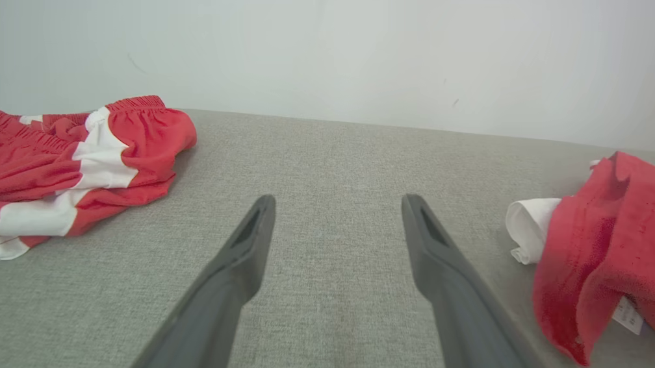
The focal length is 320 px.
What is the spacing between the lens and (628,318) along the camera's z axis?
19.3 cm

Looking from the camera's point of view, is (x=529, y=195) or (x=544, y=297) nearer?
(x=544, y=297)

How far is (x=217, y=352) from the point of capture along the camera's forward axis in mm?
67

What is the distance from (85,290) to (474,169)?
13.98 inches

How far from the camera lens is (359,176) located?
305 mm

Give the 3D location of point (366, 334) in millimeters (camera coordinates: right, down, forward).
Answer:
(23, 88, 177)

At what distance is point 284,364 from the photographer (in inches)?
6.40

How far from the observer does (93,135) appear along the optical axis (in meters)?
0.265

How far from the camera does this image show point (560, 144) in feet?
1.445

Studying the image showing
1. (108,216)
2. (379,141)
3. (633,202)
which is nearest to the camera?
(633,202)

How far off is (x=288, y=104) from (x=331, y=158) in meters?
0.310

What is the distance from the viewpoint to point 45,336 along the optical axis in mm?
163

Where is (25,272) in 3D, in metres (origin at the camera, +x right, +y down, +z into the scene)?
(-0.194, 0.057, 0.193)

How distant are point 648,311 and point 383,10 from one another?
0.520 m

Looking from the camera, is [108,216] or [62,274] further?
[108,216]

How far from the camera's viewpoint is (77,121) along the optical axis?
327 mm

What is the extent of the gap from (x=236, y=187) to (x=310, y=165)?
7.8 centimetres

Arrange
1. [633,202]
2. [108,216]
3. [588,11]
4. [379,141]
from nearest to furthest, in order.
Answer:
[633,202]
[108,216]
[379,141]
[588,11]

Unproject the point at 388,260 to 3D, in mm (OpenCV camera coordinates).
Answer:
(44, 55, 220)

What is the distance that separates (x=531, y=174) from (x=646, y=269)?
194 mm

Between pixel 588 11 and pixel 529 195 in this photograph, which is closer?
pixel 529 195

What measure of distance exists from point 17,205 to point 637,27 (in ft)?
2.889

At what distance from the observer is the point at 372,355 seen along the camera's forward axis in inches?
6.63
